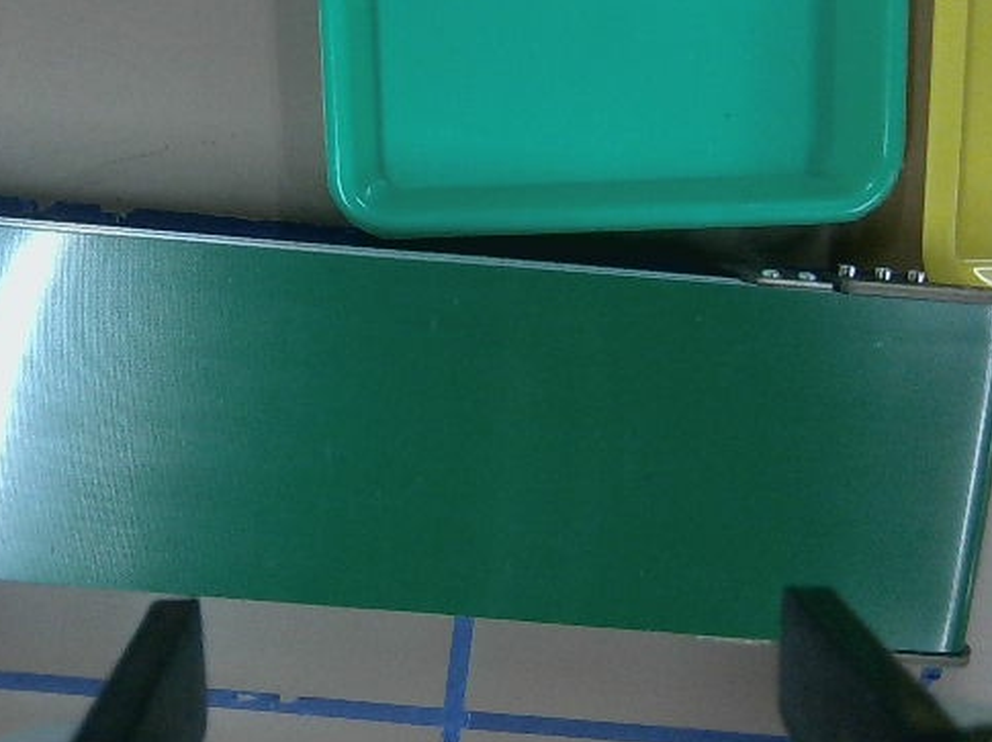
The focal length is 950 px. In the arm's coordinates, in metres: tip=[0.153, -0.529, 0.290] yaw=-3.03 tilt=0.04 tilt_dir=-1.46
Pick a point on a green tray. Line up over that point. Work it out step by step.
Green tray: pixel (612, 1)
Spot straight below the gripper: (446, 374)
Error right in the picture ≈ 0.078 m
Error up in the picture ≈ 0.158 m
Picture right, in the arm's axes = (cos(yaw), sin(yaw)) = (cos(-3.03), sin(-3.03)) = (-0.994, -0.111)
Picture up, in the arm's axes = (-sin(yaw), cos(yaw)) = (0.111, -0.994)
Move = error right × picture right + error up × picture up = 0.078 × (-0.994, -0.111) + 0.158 × (0.111, -0.994) = (-0.060, -0.166) m
New position = tip + move = (0.153, -0.529) + (-0.060, -0.166) = (0.093, -0.695) m
Length of the move = √((-0.060)² + (-0.166)²) = 0.177 m
Lined up to begin with (within 0.02 m)? 0.177 ≥ 0.02, so no
